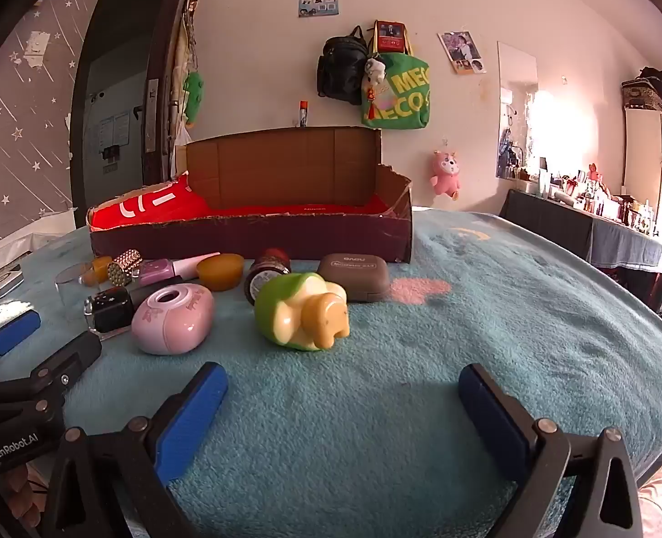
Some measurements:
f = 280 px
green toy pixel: (304, 310)
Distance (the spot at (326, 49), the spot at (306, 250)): 123 centimeters
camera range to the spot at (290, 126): 127 centimeters
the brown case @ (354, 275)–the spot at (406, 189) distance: 9 centimeters
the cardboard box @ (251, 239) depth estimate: 23 centimeters
